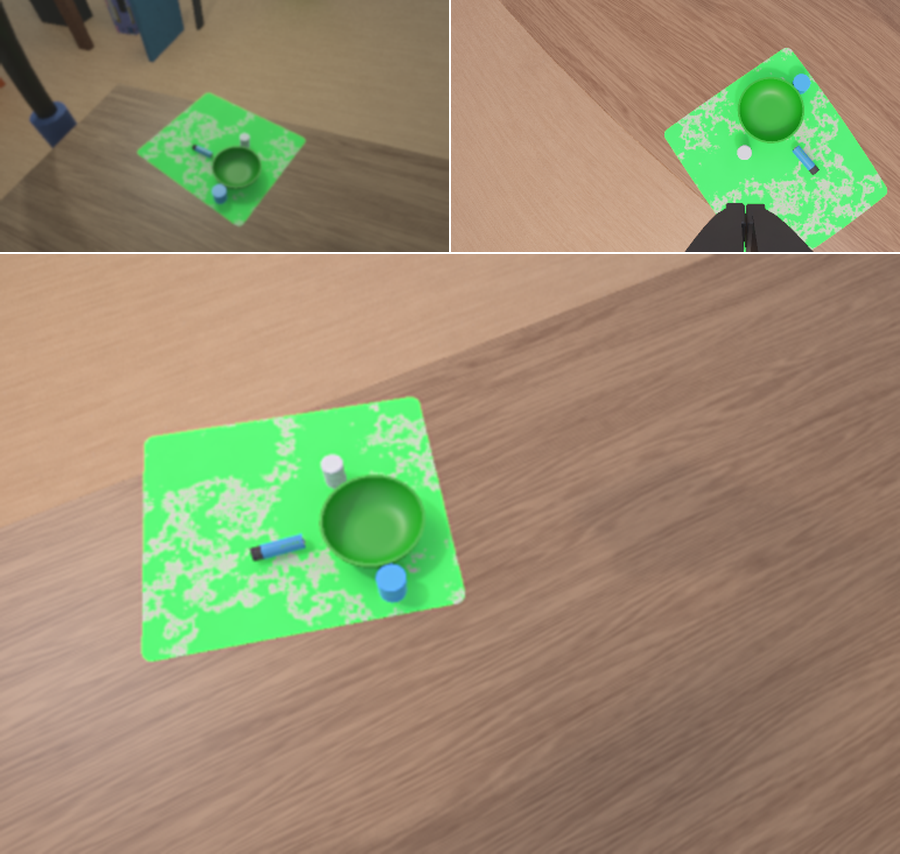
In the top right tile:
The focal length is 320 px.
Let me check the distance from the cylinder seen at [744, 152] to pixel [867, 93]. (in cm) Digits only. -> 22.6
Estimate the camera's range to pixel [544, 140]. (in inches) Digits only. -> 59.0
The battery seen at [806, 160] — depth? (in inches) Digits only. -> 17.5
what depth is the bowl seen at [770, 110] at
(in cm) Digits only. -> 47.3
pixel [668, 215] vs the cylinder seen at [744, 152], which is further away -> pixel [668, 215]
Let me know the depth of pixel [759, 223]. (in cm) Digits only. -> 13.6
